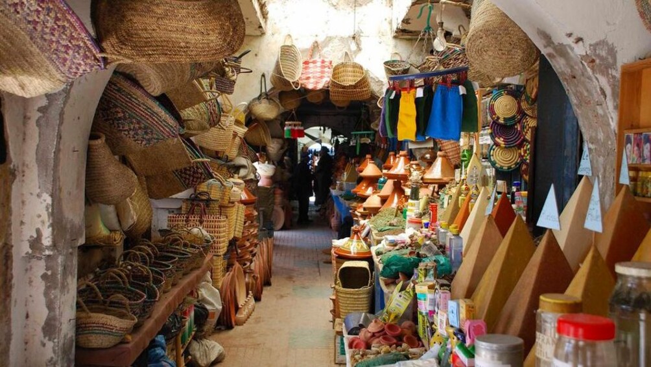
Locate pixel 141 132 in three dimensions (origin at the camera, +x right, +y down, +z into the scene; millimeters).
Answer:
(-827, -227, 2453)

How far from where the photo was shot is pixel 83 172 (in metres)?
2.22

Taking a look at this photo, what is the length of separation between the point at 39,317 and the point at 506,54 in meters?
2.47

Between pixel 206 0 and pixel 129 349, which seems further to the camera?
pixel 129 349

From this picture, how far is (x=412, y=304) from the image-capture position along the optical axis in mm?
2930

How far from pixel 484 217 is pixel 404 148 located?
4.94 metres

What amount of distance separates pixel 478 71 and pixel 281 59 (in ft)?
10.9

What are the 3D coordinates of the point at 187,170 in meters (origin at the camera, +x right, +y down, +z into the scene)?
(-0.88, -0.08, 3.48)

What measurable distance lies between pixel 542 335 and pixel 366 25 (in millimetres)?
6462

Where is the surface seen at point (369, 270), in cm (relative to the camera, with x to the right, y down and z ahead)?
(39, 78, 491)

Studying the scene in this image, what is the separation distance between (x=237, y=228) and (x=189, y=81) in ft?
11.1

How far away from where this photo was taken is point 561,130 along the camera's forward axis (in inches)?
110

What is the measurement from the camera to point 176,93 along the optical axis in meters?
3.01

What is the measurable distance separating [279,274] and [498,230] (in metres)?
6.49

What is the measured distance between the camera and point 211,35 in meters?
1.79

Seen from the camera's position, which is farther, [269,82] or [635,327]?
[269,82]

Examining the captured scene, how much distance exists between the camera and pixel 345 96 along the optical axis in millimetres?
7098

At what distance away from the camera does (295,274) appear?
27.4 ft

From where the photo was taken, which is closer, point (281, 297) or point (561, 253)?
point (561, 253)

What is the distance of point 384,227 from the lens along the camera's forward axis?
5164mm

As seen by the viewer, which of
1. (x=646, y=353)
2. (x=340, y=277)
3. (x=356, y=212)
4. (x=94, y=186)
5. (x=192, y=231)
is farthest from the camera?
(x=356, y=212)

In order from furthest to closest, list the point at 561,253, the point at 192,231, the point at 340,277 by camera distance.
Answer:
the point at 340,277, the point at 192,231, the point at 561,253

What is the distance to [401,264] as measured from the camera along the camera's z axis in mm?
3383
